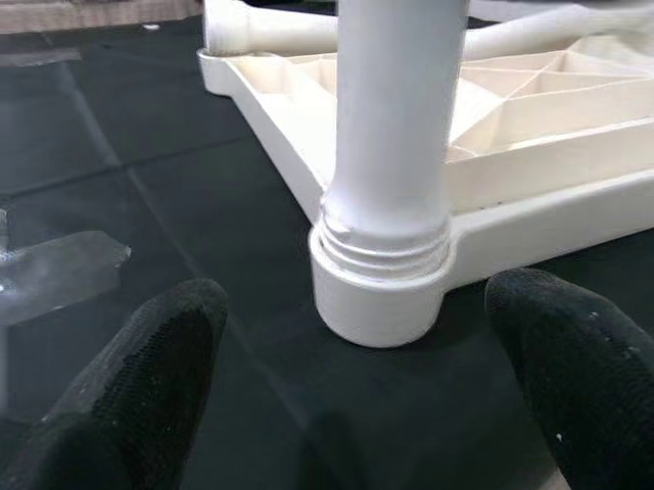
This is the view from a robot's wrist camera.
Q: Locate a socket with one point.
A: column 386, row 245
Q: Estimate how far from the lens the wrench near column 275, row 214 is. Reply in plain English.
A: I'd need a view that shows the wrench, and this one doesn't.
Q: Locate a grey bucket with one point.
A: I don't see any grey bucket in this image.
